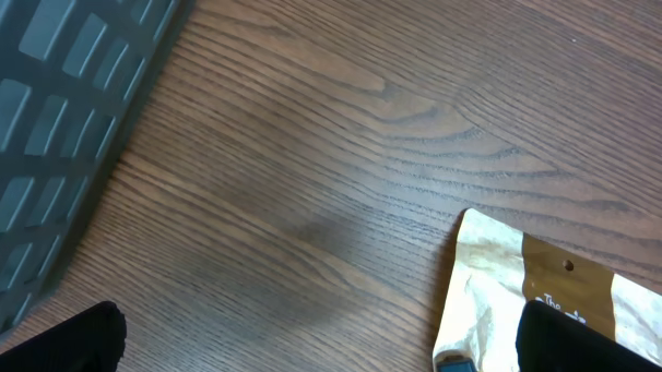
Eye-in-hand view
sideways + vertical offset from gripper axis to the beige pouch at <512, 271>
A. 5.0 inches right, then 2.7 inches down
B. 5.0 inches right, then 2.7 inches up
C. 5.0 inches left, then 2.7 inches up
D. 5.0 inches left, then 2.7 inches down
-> A
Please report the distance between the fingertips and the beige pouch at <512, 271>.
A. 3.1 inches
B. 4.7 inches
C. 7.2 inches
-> C
